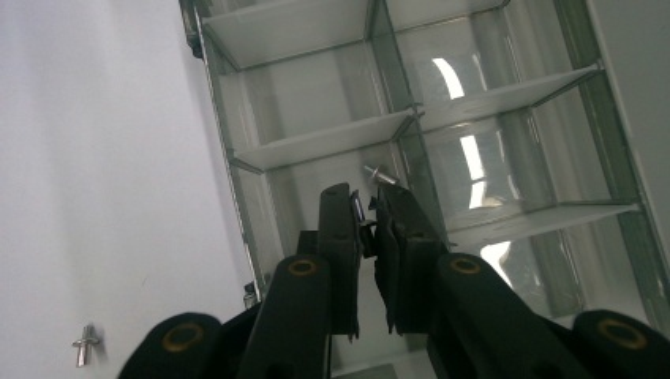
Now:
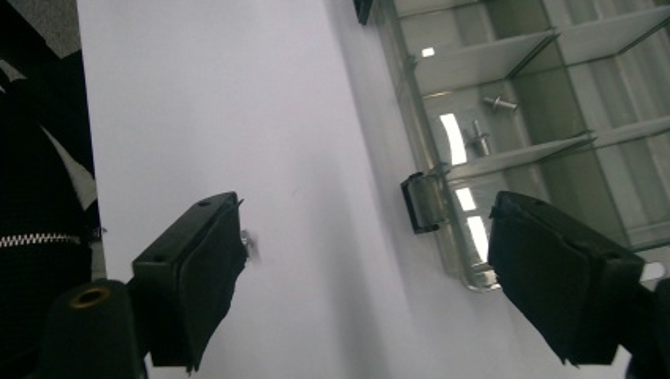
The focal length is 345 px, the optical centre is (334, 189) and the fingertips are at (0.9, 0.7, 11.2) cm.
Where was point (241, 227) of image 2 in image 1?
[86, 322]
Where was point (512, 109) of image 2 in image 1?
[392, 184]
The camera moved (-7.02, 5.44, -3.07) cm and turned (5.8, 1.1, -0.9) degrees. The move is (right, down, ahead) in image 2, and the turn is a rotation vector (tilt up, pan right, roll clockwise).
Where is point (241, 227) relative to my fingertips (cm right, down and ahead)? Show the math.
Same point in image 1: (86, 322)
Lens distortion: small
With the camera's turn undone = (86, 322) rotated by (-5.8, -1.1, 0.9) degrees = (62, 362)
Parallax in x = 62 − 241 = -179 px
Pixels from centre = 62 − 334 = -272 px
Depth = (focal length × move right − pixels from centre × move ahead) ÷ parallax = (345 × (-7.02) − (-272) × (-3.07)) ÷ (-179) = (-2421.9 − 835.04) ÷ (-179) = -3256.94 ÷ (-179) = 18.2 cm
Right of the camera = (x − centre x) × depth ÷ focal length = (241 − 334) × 18.2 ÷ 345 = -4.9 cm
Down from the camera = (y − centre y) × depth ÷ focal length = (227 − 189) × 18.2 ÷ 345 = 2.0 cm
Offset = (right, down, depth) − fingertips = (-4.9, 2.0, 18.2) − (0.9, 0.7, 11.2) = (-5.8, 1.3, 7.0) cm
Is that point where the fingertips would close? no
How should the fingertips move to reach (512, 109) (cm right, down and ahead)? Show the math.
Same point in image 1: (392, 184)
Lens distortion: small
With the camera's turn undone = (392, 184) rotated by (-5.8, -1.1, 0.9) degrees = (385, 220)
Parallax in x = 385 − 512 = -127 px
Pixels from centre = 385 − 334 = 51 px
Depth = (focal length × move right − pixels from centre × move ahead) ÷ parallax = (345 × (-7.02) − 51 × (-3.07)) ÷ (-127) = (-2421.9 − (-156.57)) ÷ (-127) = -2265.33 ÷ (-127) = 17.8 cm
Right of the camera = (x − centre x) × depth ÷ focal length = (512 − 334) × 17.8 ÷ 345 = 9.2 cm
Down from the camera = (y − centre y) × depth ÷ focal length = (109 − 189) × 17.8 ÷ 345 = -4.1 cm
Offset = (right, down, depth) − fingertips = (9.2, -4.1, 17.8) − (0.9, 0.7, 11.2) = (8.3, -4.8, 6.6) cm
Is that point where the fingertips would close? no
